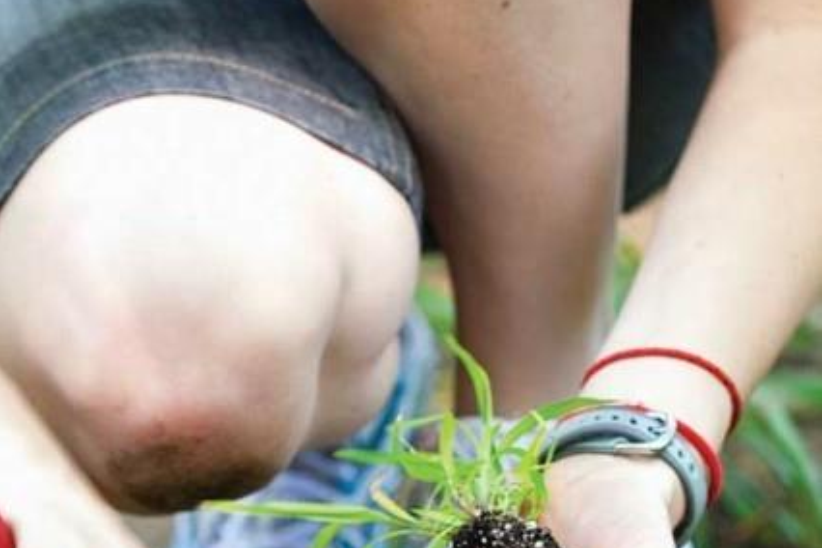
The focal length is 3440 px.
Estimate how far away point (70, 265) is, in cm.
145.9
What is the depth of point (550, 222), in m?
1.567
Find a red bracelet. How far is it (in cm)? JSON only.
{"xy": [678, 359], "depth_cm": 138.6}
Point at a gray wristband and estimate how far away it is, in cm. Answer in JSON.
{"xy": [641, 446], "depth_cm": 134.1}
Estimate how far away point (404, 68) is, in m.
1.529
